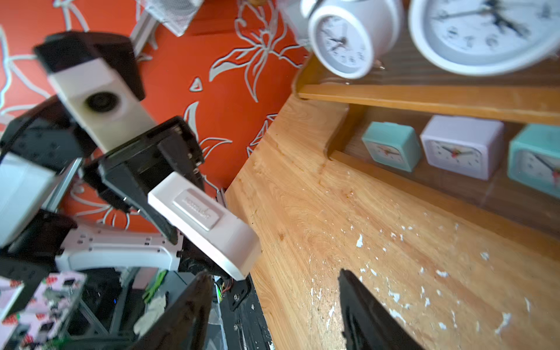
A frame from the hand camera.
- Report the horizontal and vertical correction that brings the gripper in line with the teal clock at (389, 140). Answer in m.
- 0.153 m right, then 0.005 m up
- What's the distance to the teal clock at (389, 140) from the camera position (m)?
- 0.262 m
